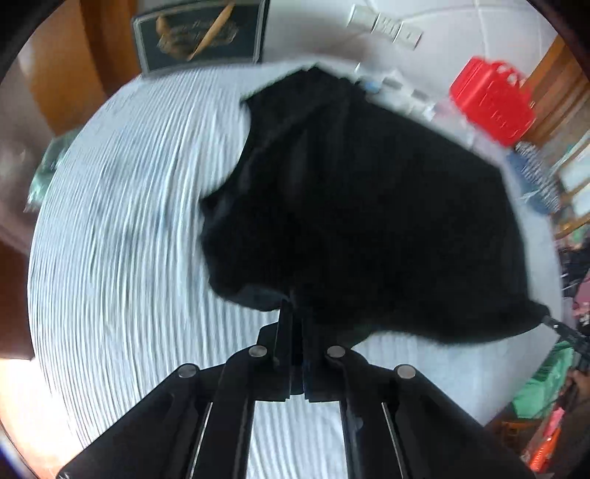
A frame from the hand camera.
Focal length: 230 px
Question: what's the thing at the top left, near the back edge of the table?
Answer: It's a dark board or sign with a light border and a tan strip across it.

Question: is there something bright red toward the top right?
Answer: Yes, there is.

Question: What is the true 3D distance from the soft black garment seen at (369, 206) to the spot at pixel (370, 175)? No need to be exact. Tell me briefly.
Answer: I get 5 cm.

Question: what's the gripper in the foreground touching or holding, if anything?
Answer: Its tips are at the near edge of the black cloth, and it looks to be touching or pinching it.

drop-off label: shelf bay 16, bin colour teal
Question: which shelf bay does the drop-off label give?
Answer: Bay 16.

